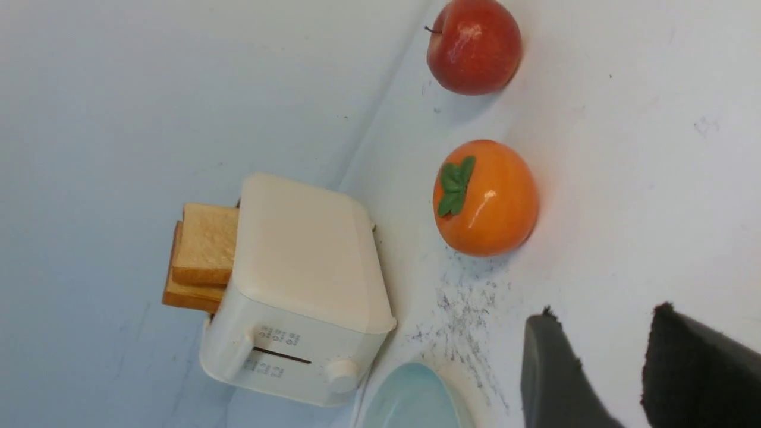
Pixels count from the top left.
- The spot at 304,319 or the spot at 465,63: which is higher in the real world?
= spot at 304,319
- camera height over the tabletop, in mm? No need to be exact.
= 237
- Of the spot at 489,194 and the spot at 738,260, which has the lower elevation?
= spot at 738,260
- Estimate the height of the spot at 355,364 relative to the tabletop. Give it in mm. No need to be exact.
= 37
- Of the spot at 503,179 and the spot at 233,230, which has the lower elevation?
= spot at 503,179
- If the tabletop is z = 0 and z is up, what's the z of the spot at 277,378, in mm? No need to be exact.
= 98
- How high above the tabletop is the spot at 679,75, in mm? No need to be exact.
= 0
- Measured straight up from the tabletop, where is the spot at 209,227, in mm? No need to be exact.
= 194
